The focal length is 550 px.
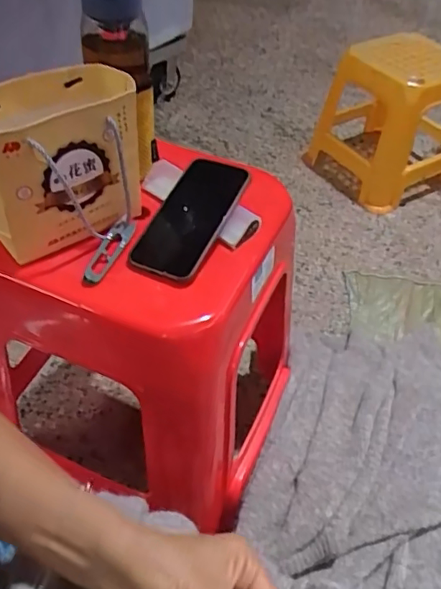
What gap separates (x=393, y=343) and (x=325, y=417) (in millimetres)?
335

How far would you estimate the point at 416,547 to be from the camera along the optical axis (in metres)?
0.74

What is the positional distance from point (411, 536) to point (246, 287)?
1.385 feet

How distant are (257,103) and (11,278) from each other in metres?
1.32

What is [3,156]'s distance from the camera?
1.561 feet

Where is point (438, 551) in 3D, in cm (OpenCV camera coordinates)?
(29.2, 34.4, 74.0)

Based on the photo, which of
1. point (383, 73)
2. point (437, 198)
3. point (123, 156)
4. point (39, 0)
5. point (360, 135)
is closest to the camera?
point (123, 156)

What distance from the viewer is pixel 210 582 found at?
328mm

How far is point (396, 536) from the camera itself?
729 millimetres

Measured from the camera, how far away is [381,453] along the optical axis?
79.3cm

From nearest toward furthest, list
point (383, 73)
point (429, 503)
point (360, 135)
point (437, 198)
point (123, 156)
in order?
point (123, 156)
point (429, 503)
point (383, 73)
point (437, 198)
point (360, 135)

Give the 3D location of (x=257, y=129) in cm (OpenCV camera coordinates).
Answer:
(10.6, -47.3, 159.9)

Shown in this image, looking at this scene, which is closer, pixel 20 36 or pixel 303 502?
pixel 303 502

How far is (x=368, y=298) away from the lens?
1.21 m

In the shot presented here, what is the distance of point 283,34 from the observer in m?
2.00

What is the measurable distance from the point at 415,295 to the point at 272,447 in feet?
1.90

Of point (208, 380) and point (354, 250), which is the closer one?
point (208, 380)

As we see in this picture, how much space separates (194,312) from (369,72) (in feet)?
3.17

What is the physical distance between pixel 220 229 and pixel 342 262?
724 millimetres

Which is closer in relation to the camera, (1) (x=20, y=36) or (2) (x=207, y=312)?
(2) (x=207, y=312)

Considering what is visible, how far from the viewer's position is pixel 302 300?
3.964 feet

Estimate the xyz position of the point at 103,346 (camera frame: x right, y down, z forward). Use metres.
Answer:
(-0.119, 0.052, 0.558)

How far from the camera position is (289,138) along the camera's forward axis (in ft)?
5.10
